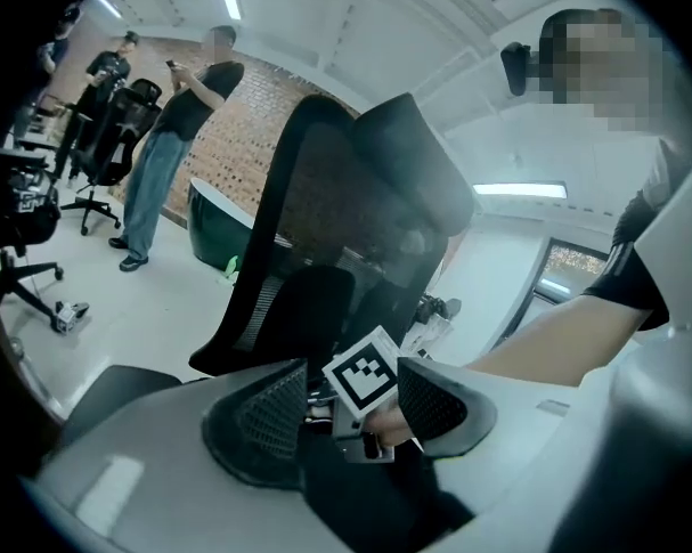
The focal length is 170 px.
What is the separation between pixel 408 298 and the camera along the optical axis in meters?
0.451

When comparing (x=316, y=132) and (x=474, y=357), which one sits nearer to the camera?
(x=316, y=132)

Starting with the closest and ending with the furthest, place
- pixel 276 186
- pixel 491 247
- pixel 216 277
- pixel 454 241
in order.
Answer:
pixel 276 186 → pixel 216 277 → pixel 491 247 → pixel 454 241

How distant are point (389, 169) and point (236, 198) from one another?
221.2 cm

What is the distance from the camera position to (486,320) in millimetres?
1932

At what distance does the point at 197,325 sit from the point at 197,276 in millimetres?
581

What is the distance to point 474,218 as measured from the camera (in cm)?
264.8

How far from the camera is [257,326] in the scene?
0.257 meters

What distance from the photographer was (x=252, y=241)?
8.46 inches

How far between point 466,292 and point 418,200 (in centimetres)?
268.1

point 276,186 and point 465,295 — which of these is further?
point 465,295

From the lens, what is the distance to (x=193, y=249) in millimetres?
1349

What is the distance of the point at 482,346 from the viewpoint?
6.040 feet

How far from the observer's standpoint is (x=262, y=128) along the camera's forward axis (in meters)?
1.580

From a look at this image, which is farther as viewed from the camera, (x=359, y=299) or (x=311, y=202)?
(x=359, y=299)

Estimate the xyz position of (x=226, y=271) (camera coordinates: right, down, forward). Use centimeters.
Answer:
(-115.5, -4.6, 148.9)

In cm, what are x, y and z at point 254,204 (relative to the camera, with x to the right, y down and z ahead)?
(-112.4, -88.2, 190.9)

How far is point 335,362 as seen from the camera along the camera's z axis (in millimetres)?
162

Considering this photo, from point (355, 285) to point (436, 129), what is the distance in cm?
255.4

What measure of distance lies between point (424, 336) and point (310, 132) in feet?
8.481

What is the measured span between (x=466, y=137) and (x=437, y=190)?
7.807 ft

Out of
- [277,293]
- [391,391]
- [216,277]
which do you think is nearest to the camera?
[391,391]

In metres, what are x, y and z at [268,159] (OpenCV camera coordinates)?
(-0.936, -1.403, 1.747)
